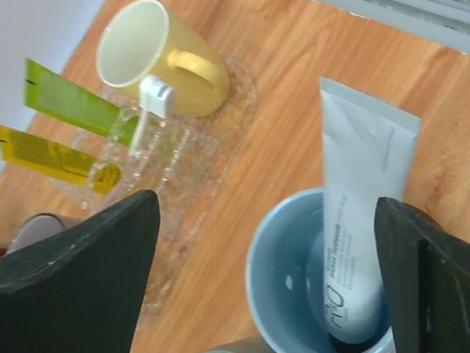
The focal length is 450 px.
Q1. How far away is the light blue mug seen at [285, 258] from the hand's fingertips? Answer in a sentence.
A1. Measured from the fingertips, the light blue mug seen at [285, 258] is 12.2 cm away.

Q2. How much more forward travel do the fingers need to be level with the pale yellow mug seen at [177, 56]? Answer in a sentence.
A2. Along the tool axis, the pale yellow mug seen at [177, 56] sits beyond the tool tip by 19.3 cm.

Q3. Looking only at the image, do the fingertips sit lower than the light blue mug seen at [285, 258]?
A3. No.

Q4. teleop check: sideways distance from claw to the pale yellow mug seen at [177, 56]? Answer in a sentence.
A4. The horizontal offset in the image from the tool tip to the pale yellow mug seen at [177, 56] is 7.5 cm to the left.

